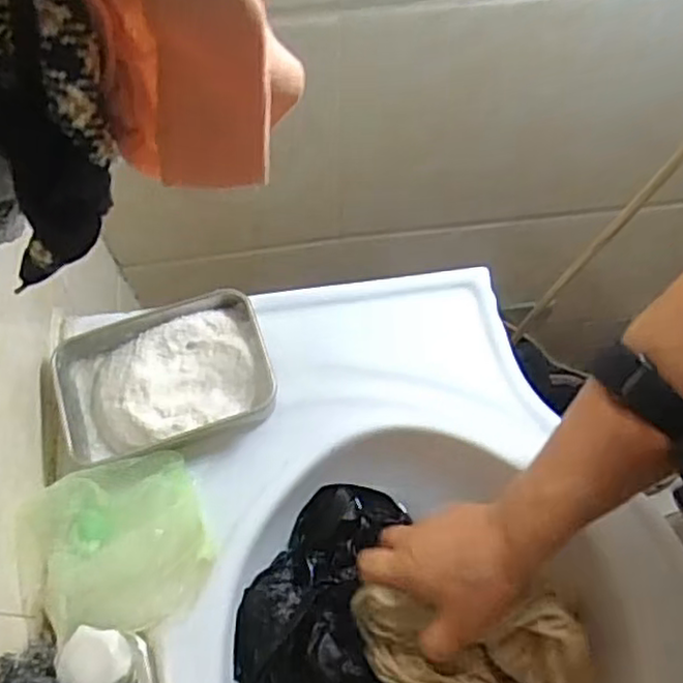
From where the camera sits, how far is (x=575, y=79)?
2.023 ft

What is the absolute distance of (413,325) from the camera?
0.55 metres

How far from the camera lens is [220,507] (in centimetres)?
50.0

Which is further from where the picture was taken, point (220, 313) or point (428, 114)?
point (428, 114)

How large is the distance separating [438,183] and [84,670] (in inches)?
21.09

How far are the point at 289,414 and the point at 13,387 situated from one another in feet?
0.62

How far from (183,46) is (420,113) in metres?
0.48

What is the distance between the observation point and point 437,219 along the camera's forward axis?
0.78m

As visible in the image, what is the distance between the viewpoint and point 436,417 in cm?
51.9

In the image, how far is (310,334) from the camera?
550 mm

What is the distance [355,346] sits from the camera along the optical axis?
1.795ft

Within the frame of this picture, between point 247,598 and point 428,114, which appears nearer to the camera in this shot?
point 247,598

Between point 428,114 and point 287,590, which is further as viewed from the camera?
point 428,114

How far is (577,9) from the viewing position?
0.54 metres

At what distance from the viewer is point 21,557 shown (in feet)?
1.48

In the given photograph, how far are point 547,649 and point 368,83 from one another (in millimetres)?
441

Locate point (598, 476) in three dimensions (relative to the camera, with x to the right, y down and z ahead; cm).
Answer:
(14.0, 7.3, 38.5)

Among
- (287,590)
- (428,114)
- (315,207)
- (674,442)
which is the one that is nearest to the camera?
(674,442)

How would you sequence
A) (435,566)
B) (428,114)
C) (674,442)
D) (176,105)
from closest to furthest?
(176,105) < (674,442) < (435,566) < (428,114)

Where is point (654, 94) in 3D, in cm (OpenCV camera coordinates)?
(28.6, -22.5, 64.8)

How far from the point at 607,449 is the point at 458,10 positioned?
0.34 meters

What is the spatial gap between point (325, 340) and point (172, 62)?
37.7 centimetres

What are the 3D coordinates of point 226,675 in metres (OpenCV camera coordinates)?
(-0.077, 0.224, 0.477)
